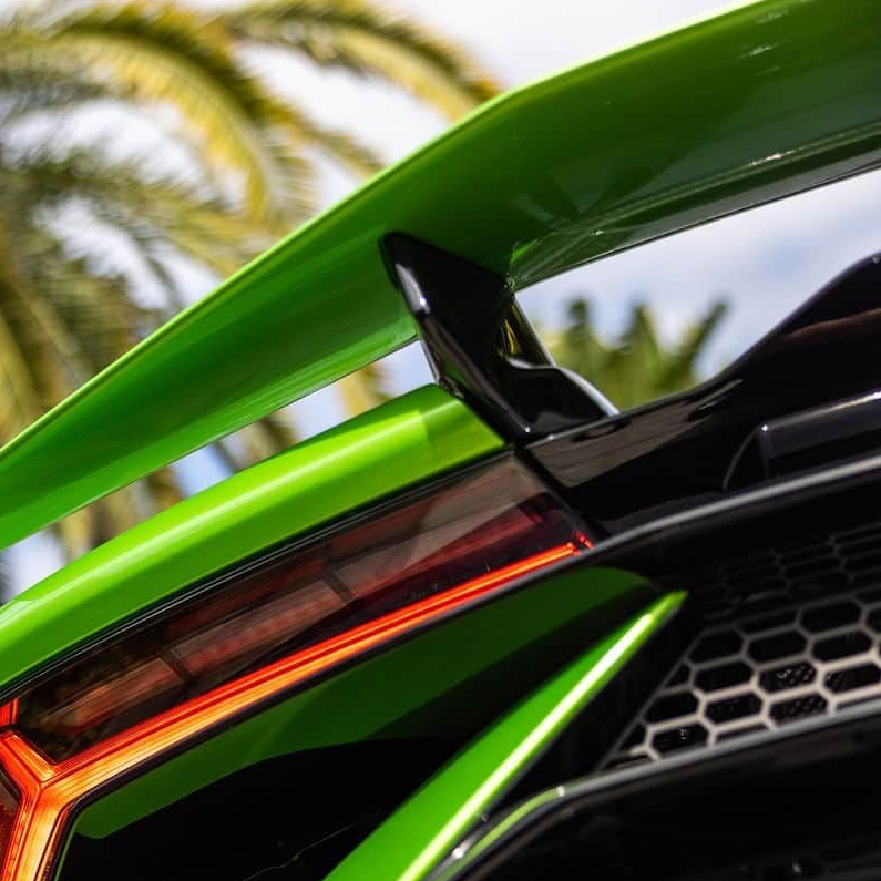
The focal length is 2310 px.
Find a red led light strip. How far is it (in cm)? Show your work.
Pixel: (172, 731)
Endpoints: (9, 841), (583, 540)
Span in the image = √((583 - 9)² + (841 - 540)²) = 648 px
Real span ≈ 41.1 cm
Distance from the camera = focal length · real span / span in the image = 2310 · 41.1 / 648 = 146.5 cm
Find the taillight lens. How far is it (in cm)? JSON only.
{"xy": [195, 693], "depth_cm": 142.8}
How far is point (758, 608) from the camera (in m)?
1.305
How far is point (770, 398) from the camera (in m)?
1.365
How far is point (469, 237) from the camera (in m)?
1.474
